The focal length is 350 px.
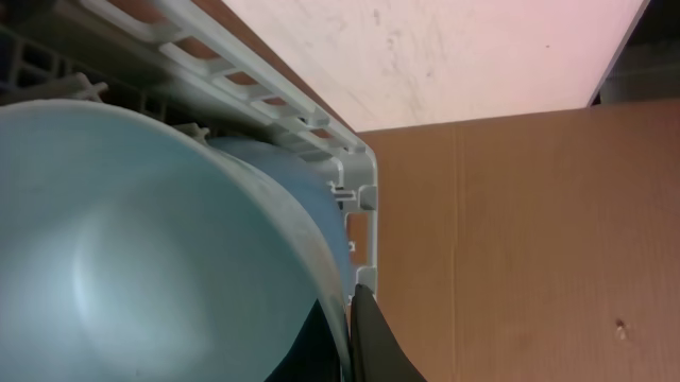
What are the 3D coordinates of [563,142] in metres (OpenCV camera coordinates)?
(0.320, -0.066, 0.483)

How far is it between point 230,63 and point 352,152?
19.9 cm

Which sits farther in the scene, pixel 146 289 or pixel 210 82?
pixel 210 82

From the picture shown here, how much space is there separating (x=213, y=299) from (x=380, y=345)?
82mm

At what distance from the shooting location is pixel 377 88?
18.11 inches

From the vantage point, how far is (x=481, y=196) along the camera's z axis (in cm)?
51.2

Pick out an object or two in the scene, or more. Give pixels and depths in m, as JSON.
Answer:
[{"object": "large blue bowl", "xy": [139, 233], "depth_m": 0.126}]

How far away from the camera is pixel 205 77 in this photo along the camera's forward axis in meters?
0.215

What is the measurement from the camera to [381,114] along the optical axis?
0.533 m

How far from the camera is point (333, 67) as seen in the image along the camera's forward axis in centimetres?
41.8

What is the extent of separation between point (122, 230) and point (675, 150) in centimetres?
59.6

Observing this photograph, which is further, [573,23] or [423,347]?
[423,347]

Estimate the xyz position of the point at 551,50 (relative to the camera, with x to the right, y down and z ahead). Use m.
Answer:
(0.234, -0.152, 0.372)

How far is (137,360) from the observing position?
0.131m

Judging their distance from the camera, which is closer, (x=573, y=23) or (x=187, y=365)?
(x=187, y=365)

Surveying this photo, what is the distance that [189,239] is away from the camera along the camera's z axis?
0.402ft

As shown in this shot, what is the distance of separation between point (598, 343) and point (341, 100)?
17.99 inches

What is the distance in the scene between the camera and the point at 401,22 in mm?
339
